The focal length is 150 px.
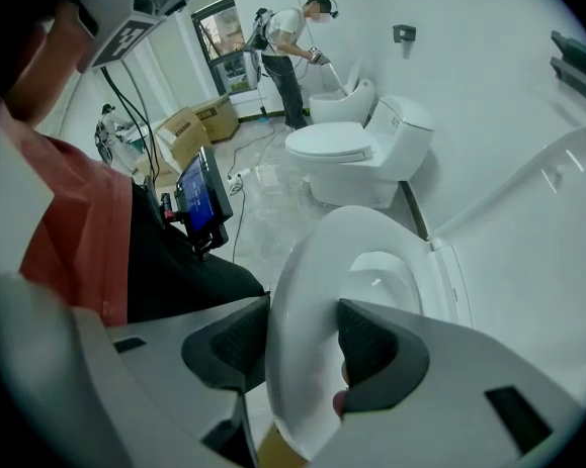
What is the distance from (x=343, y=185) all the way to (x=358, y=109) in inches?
37.00

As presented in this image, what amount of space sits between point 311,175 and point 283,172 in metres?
0.437

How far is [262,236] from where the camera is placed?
97.7cm

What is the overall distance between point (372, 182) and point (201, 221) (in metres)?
0.861

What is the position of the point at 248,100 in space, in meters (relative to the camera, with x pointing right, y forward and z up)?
(-0.669, 1.700, 1.869)

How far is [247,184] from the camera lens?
123.8 cm

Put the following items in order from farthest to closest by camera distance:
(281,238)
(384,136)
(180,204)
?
(281,238)
(384,136)
(180,204)

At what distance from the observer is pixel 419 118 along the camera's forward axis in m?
0.399

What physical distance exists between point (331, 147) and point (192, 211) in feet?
2.153

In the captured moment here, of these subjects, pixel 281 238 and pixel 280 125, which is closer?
pixel 281 238

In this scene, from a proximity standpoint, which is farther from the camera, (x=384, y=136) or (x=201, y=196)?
(x=384, y=136)

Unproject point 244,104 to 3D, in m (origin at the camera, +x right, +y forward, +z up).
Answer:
(-0.738, 1.752, 1.846)

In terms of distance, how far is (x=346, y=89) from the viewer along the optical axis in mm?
1053

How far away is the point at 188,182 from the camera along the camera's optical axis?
7.50 inches

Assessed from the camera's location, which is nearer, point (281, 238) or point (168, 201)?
point (168, 201)

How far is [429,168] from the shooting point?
2.066 ft

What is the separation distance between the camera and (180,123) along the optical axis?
1087mm

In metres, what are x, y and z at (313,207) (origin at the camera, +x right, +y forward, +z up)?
(0.137, 1.025, 0.180)

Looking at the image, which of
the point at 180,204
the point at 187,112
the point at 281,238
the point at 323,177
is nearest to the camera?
the point at 180,204

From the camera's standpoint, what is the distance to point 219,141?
1755 mm

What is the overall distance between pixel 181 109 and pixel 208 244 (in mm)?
1822

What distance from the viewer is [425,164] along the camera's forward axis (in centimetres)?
65.9

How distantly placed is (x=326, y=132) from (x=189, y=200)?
774 mm
